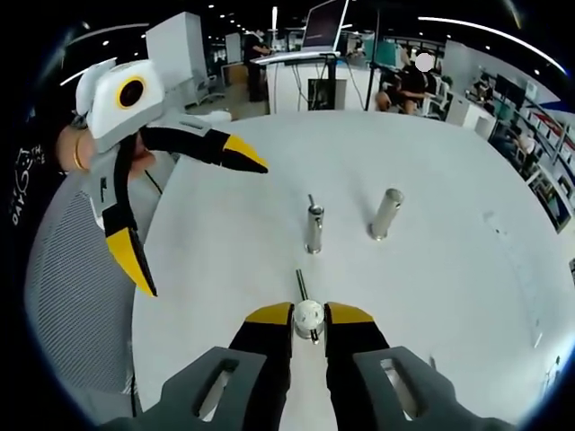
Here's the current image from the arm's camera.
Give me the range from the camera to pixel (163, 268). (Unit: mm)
Somewhere near 188 mm.
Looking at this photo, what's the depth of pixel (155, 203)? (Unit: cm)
It's roughly 26.2 cm from the lens.
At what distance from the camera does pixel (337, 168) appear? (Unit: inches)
I'd estimate 11.6 in.
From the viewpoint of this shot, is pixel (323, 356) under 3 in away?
no
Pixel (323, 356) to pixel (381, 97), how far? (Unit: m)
It comes to 2.192 m.
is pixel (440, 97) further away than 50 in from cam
yes
